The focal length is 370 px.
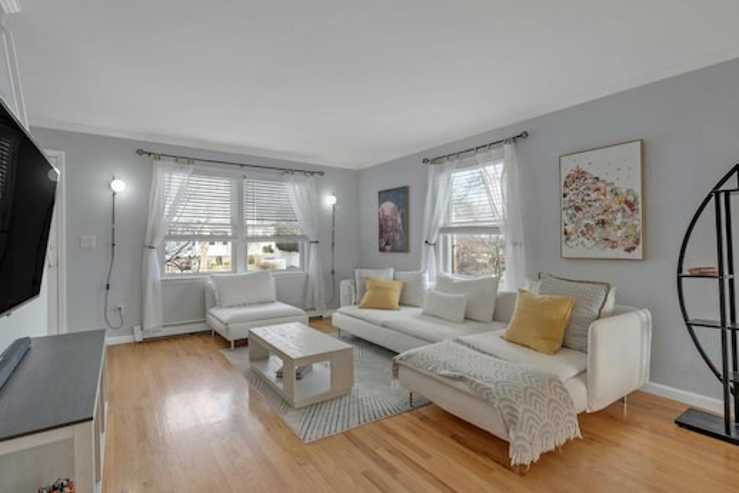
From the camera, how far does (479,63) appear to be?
8.66ft

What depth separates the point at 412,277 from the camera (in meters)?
4.45

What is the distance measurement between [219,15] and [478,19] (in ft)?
4.80

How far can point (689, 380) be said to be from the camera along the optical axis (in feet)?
8.98

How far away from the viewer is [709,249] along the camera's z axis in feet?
8.52

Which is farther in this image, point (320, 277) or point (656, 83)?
point (320, 277)

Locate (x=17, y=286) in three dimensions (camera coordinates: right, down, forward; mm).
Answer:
(-1667, 187, 1686)

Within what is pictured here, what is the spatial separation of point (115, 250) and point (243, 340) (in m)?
1.79

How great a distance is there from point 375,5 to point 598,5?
120 centimetres

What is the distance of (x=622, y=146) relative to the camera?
2.97 m

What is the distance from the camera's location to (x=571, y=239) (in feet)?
10.8

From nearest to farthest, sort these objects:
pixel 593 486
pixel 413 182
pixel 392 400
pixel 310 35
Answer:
pixel 593 486
pixel 310 35
pixel 392 400
pixel 413 182

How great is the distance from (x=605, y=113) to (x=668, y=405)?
2.29 m

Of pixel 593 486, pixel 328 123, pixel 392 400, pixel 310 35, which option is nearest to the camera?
pixel 593 486

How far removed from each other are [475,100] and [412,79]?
2.49 feet

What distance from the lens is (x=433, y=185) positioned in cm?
461

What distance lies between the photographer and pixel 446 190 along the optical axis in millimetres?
4485

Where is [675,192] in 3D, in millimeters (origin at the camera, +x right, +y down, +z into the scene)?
(2220, -399, 2743)

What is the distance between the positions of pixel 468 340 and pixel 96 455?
233 cm

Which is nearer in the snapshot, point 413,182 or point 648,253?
point 648,253

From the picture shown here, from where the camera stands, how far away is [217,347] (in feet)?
13.3

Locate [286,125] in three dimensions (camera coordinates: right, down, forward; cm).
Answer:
(-91, -132, 394)
